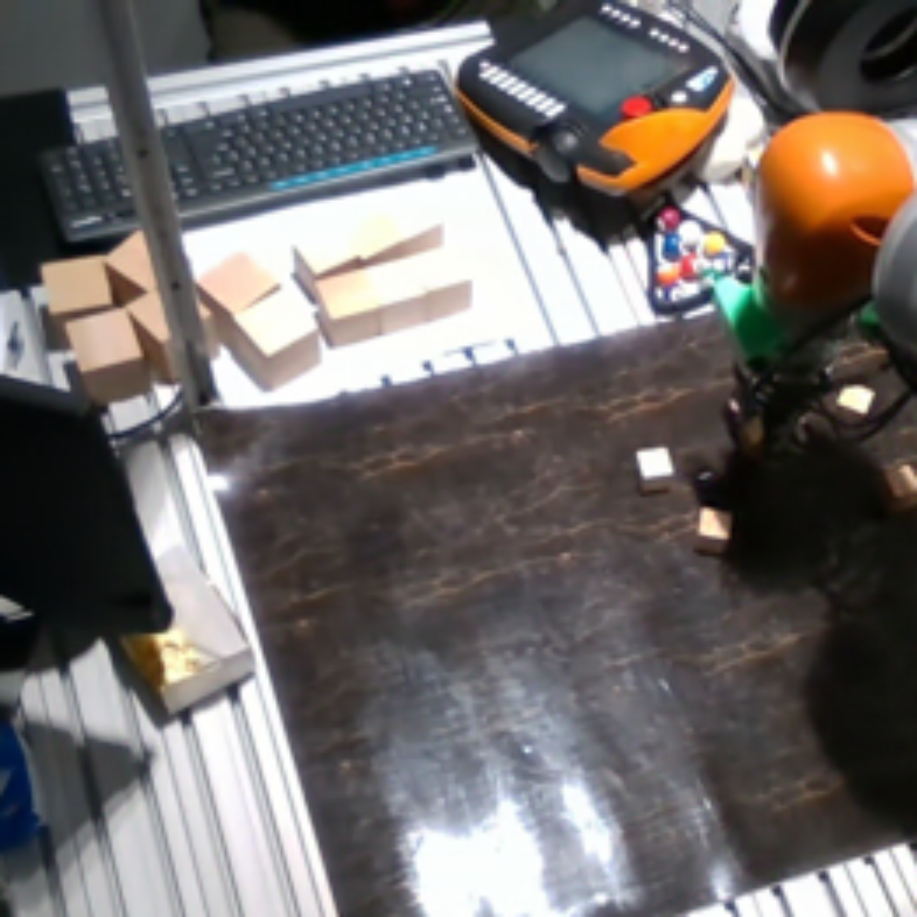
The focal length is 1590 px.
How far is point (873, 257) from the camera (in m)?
1.221
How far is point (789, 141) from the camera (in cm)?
119.1
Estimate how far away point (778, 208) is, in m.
1.210
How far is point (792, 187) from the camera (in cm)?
118.9
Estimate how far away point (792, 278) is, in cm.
126.3
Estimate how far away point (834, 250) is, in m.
1.206
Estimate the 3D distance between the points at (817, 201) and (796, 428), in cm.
32.8
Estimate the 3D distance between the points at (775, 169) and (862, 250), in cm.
9.0
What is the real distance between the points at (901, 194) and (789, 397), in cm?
29.0
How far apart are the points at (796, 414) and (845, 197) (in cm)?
32.9
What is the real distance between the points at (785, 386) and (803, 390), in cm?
2.0
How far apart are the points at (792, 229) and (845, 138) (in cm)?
7.6
